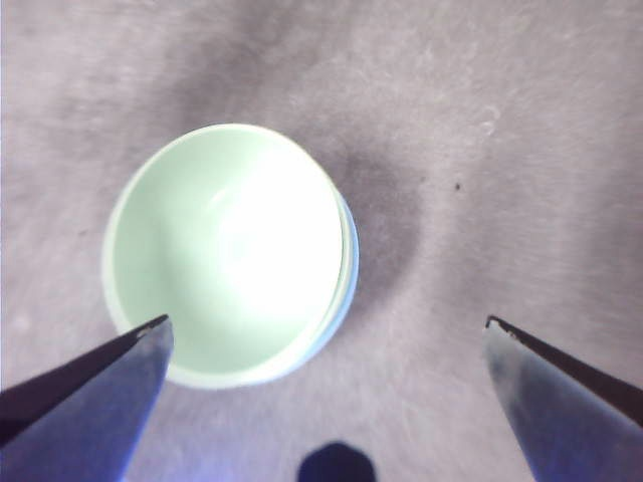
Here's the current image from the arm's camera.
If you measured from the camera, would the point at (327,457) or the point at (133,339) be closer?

the point at (133,339)

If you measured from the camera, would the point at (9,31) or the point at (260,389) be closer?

the point at (260,389)

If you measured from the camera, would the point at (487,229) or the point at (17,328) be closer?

the point at (487,229)

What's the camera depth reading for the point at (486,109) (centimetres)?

30.8 cm

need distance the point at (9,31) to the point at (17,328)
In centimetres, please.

32.5 cm

